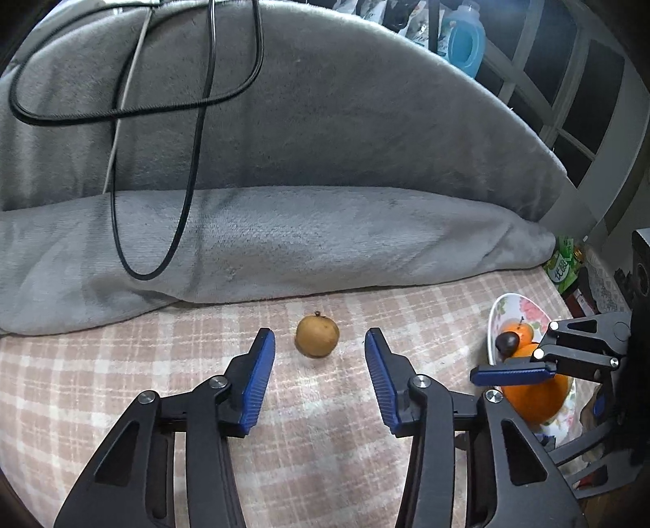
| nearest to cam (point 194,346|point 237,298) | Point 194,346 |
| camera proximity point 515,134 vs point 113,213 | Point 113,213 |
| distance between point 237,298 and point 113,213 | 109 mm |
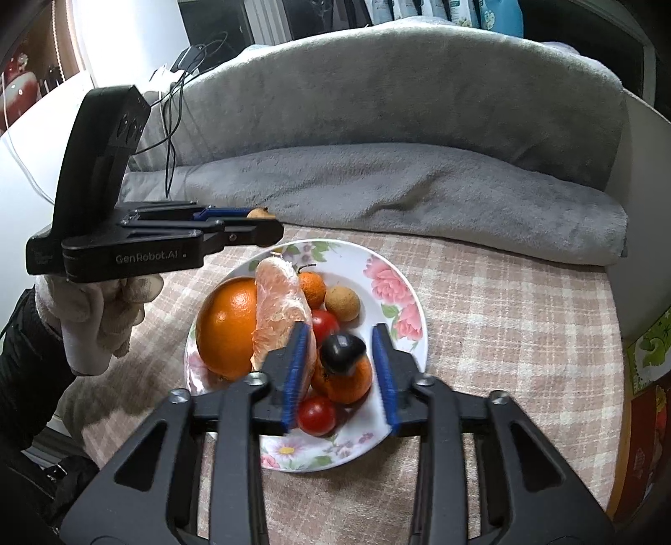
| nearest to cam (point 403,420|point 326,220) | Point 403,420 |
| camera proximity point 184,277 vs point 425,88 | Point 425,88 |
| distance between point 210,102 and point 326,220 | 226 mm |
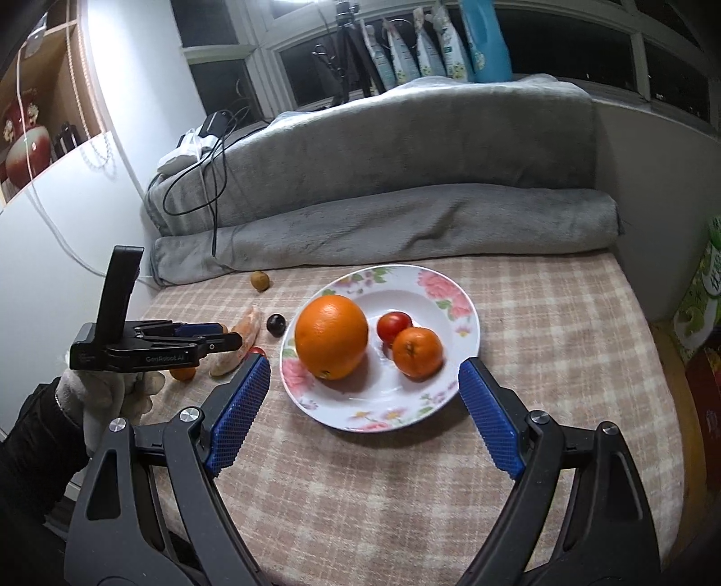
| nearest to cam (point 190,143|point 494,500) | Point 494,500 |
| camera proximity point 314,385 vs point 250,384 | Point 250,384 |
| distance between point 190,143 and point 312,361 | 498 mm |
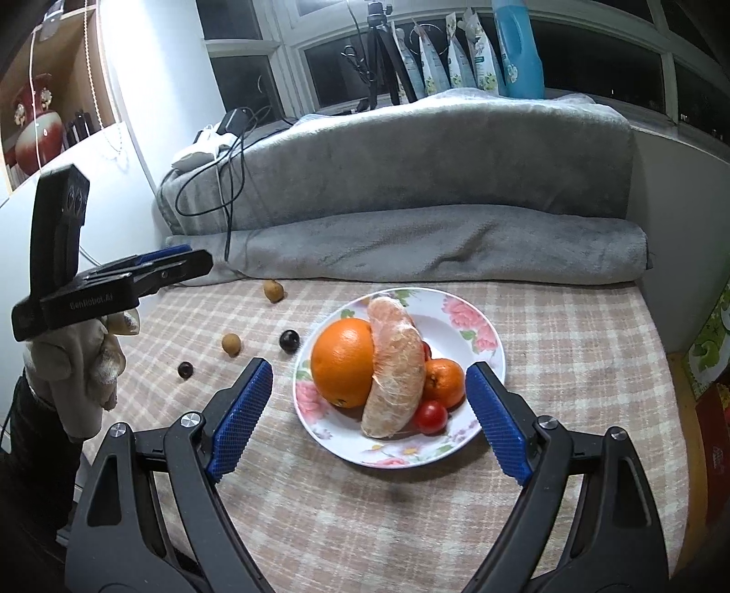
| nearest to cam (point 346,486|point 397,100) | Point 346,486 |
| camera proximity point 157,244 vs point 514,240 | Point 514,240 |
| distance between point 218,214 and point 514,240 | 472 mm |
